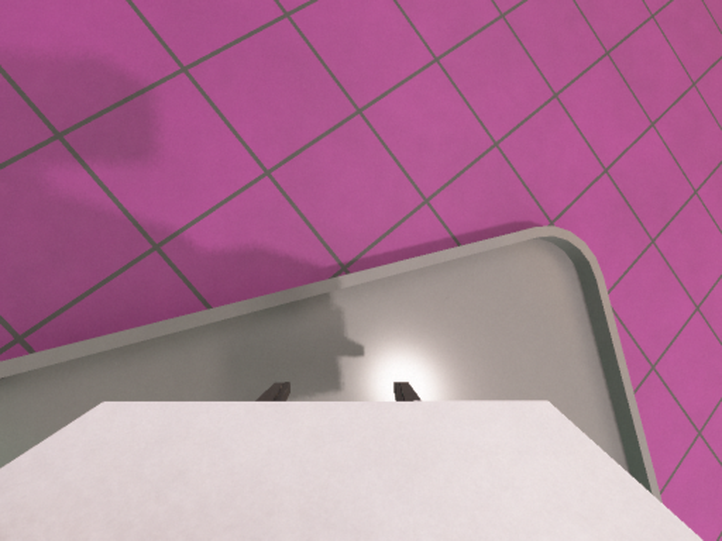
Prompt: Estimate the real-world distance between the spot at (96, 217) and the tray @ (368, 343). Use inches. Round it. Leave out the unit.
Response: 5

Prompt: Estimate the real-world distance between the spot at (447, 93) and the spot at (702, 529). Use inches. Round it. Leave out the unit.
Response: 13

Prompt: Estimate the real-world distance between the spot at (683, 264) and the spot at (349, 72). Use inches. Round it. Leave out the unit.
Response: 10

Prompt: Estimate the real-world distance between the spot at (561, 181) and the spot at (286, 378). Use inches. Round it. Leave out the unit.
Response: 8

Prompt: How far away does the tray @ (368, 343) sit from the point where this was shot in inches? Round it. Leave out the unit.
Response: 6

